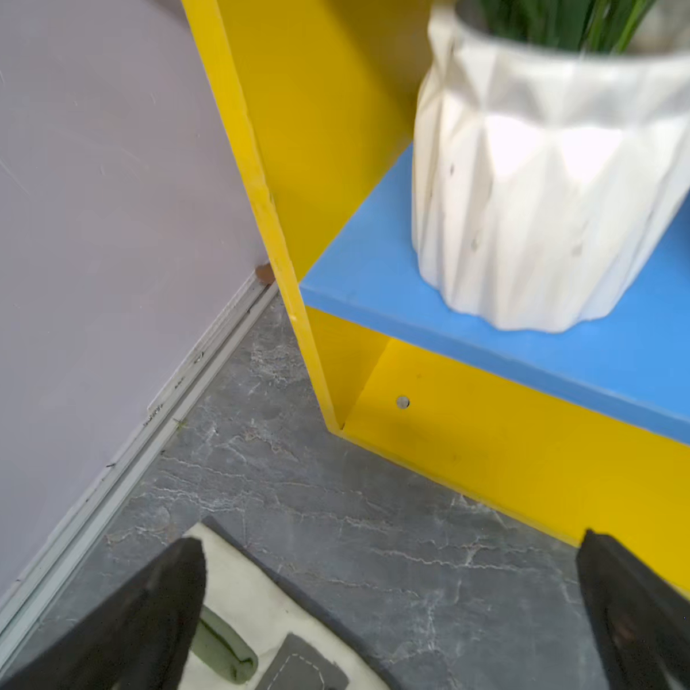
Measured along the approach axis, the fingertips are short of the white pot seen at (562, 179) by 4.7 cm.
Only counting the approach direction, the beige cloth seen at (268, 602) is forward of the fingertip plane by 6.7 cm.
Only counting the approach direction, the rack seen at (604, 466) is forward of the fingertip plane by 12.3 cm.
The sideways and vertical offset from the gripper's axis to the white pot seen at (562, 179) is 4.7 cm to the right and 7.7 cm up.
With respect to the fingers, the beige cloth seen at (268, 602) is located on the left.
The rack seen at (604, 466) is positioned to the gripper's right.
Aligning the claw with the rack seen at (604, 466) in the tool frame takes 14.1 cm to the right and 9.0 cm down.
